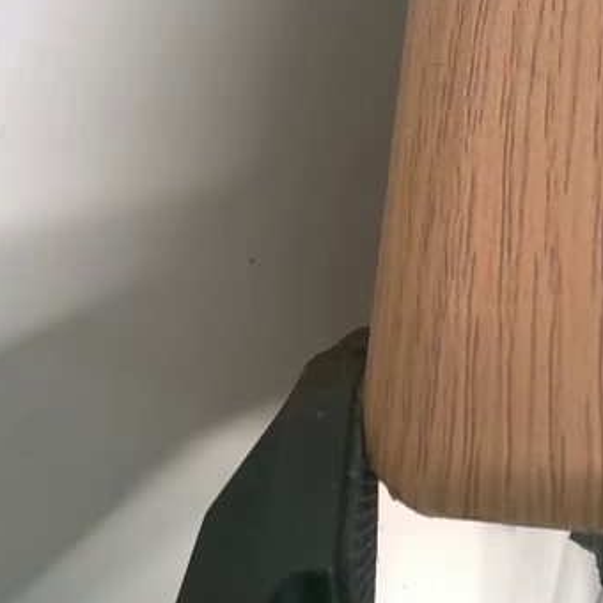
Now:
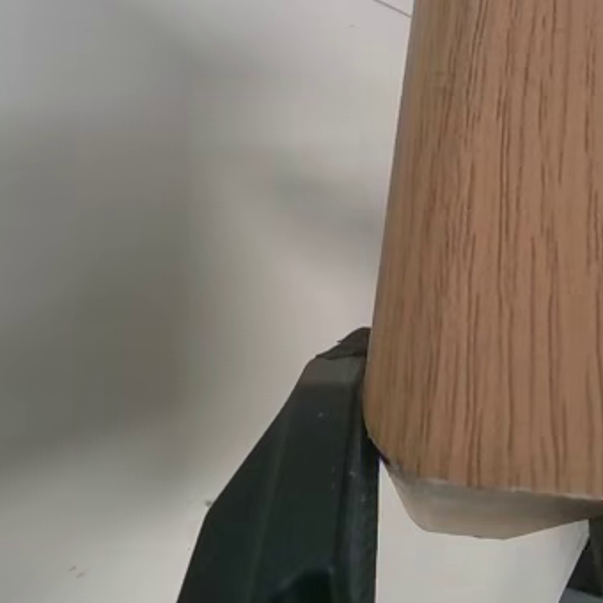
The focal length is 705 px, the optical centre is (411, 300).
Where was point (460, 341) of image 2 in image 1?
moved
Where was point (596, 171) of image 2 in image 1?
moved
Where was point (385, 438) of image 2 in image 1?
on the gripper
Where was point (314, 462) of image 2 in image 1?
on the gripper
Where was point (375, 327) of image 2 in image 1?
on the gripper
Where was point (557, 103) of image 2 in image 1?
moved
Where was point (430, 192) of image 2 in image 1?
moved
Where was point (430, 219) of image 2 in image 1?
moved
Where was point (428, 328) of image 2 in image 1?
moved
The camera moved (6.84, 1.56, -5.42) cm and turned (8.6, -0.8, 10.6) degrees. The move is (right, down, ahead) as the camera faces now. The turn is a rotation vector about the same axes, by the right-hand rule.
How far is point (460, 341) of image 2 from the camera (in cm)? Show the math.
Match in image 1: it moved, so can't triangulate
Depth by eye ~ 6.9 cm
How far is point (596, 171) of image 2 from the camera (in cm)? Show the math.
Match in image 1: it moved, so can't triangulate
Depth by eye ~ 7.6 cm
